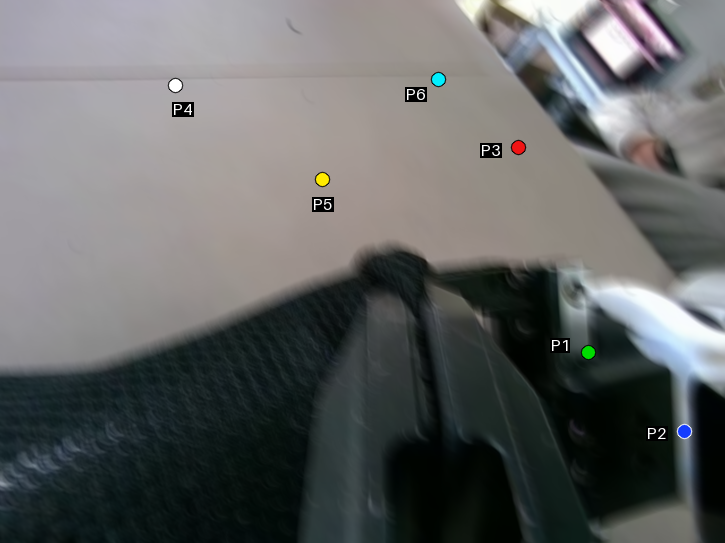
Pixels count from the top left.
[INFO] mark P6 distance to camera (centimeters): 38.8
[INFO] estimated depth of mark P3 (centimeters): 41.0
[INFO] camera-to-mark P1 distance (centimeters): 12.4
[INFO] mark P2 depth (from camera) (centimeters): 10.9
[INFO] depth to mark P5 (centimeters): 23.2
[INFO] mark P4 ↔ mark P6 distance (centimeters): 25.1
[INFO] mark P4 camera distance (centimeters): 20.9
